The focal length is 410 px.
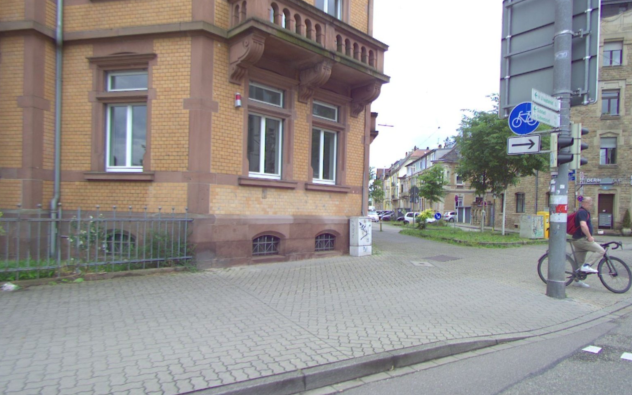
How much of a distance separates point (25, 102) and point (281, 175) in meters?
5.51

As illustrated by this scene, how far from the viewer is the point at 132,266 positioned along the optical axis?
25.2 ft

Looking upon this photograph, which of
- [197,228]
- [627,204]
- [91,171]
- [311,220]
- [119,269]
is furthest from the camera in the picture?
[627,204]

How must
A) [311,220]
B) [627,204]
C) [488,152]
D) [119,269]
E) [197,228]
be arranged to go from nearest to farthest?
1. [119,269]
2. [197,228]
3. [311,220]
4. [488,152]
5. [627,204]

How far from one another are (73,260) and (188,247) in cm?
197

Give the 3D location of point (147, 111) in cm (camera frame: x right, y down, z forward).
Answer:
(-348, -171, 855)

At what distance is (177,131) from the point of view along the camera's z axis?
8.42m

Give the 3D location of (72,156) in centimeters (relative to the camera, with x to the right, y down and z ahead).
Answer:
(-530, -85, 903)

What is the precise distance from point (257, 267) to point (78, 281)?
324 cm

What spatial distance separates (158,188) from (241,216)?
1768 mm

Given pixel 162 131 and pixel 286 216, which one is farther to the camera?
pixel 286 216

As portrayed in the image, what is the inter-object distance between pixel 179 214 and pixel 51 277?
246 centimetres

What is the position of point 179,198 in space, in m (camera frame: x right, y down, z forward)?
(-2.78, 0.02, 8.37)

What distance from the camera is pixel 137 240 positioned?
752cm

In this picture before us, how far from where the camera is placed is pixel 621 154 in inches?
1166

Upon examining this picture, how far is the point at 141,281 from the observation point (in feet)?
22.1

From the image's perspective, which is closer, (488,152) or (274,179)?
(274,179)

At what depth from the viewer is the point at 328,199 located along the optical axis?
10899 millimetres

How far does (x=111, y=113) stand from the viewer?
1100 centimetres

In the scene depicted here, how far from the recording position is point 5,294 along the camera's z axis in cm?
562

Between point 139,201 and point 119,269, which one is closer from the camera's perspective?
point 119,269

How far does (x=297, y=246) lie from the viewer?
10.0m

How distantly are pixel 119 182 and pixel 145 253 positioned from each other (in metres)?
1.71
